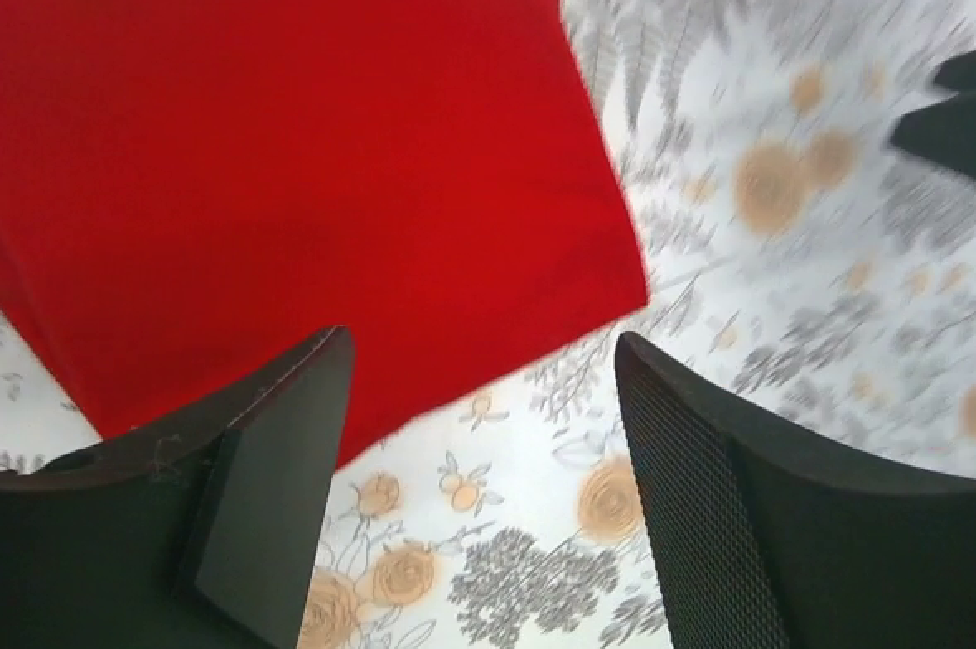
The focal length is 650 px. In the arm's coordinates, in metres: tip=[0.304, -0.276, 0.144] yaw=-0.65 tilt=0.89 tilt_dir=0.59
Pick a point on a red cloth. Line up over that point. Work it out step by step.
Red cloth: pixel (285, 111)
Spot straight below the gripper: (377, 301)
Error right in the picture ≈ -0.033 m
Error up in the picture ≈ 0.069 m
Picture right, in the arm's axes = (cos(yaw), sin(yaw)) = (cos(-0.65), sin(-0.65)) = (0.796, -0.605)
Picture up, in the arm's axes = (-sin(yaw), cos(yaw)) = (0.605, 0.796)
Move = error right * picture right + error up * picture up = -0.033 * (0.796, -0.605) + 0.069 * (0.605, 0.796) = (0.015, 0.075) m
Goal = tip + move = (0.304, -0.276) + (0.015, 0.075) = (0.319, -0.201) m
Length of the move = sqrt(0.015^2 + 0.075^2) = 0.076 m
Lined up before the move (within 0.02 m)? 0.076 >= 0.02, so no
